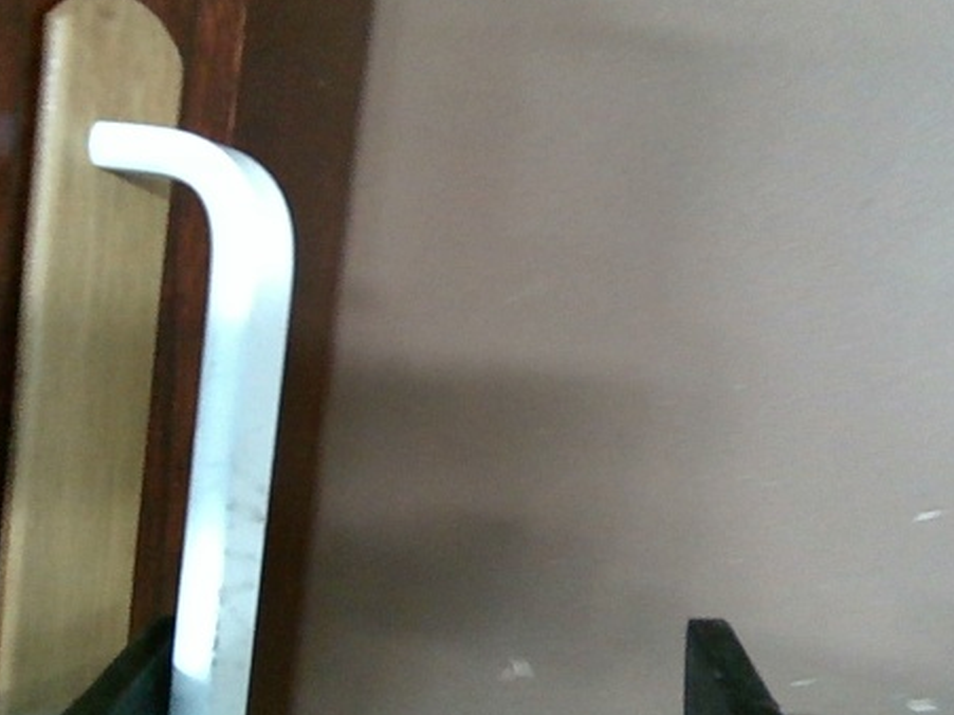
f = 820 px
> Say how the jaws should travel, in their own frame, to arrive at the white handle @ (242, 195). Give it in inches. Count right and up and forward as positive.
(-1.1, 3.5, -1.1)
